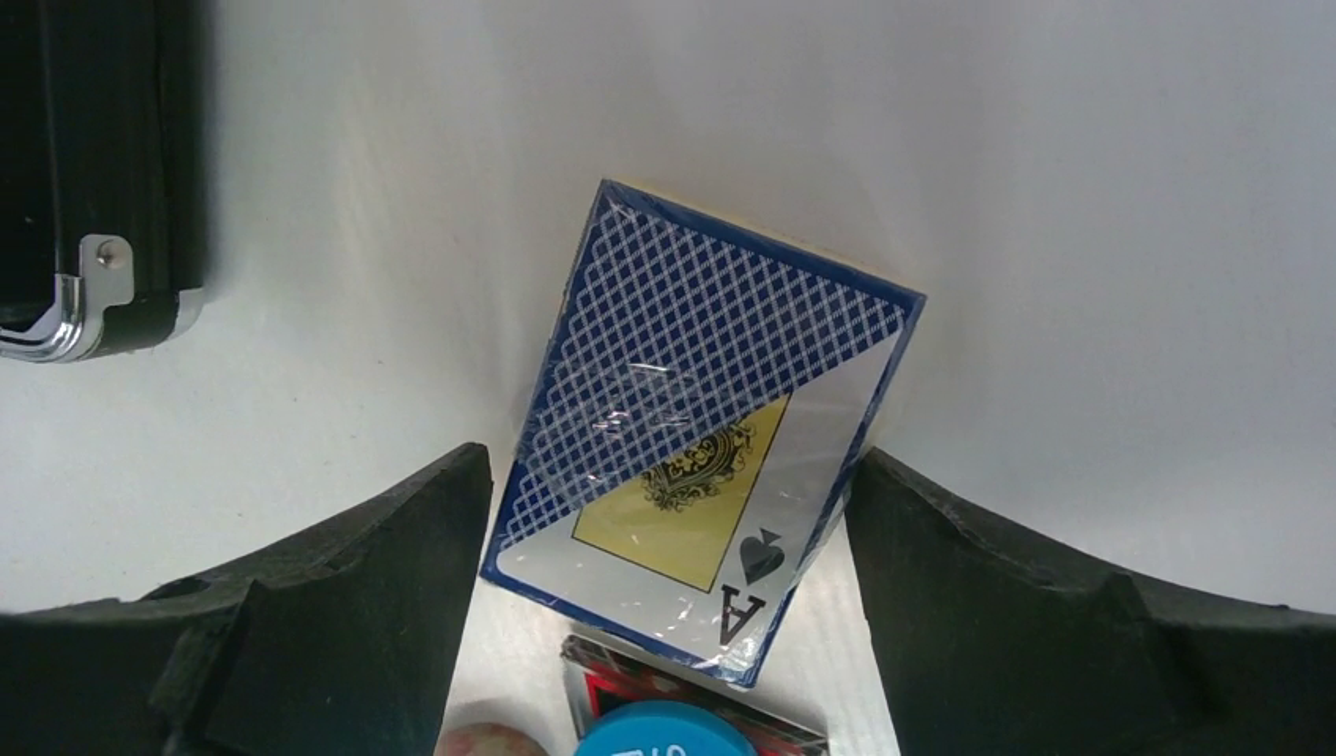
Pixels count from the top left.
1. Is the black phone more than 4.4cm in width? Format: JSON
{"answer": null}
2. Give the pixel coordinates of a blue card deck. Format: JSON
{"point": [709, 427]}
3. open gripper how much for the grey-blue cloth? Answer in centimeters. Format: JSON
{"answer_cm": null}
